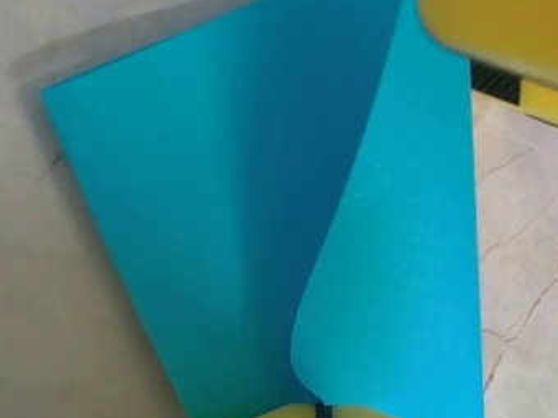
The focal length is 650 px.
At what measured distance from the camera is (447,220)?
0.102 meters

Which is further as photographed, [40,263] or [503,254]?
[503,254]

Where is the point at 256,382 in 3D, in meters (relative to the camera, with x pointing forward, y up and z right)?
(0.087, -0.023, -0.003)

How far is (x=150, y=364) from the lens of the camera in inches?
3.47

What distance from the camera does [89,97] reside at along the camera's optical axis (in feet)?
0.240

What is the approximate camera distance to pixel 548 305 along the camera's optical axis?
160 millimetres

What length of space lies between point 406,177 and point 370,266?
14mm

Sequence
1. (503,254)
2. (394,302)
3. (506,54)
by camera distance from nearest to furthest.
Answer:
(506,54) < (394,302) < (503,254)

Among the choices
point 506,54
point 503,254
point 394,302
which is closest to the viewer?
point 506,54

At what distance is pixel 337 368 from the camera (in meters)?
0.093

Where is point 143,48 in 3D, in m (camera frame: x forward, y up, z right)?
(0.078, 0.019, -0.016)

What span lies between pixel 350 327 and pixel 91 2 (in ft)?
0.180

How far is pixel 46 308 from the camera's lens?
0.078 meters

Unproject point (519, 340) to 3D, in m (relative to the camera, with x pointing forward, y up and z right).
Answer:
(0.153, -0.032, 0.058)

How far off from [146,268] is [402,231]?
3.9 centimetres

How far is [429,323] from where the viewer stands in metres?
0.102

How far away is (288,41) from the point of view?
8.2 centimetres

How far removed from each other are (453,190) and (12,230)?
65 millimetres

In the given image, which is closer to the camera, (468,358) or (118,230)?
(118,230)

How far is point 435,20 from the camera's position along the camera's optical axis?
2.06 inches

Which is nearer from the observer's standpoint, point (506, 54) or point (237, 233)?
point (506, 54)

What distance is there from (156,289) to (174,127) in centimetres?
1.9
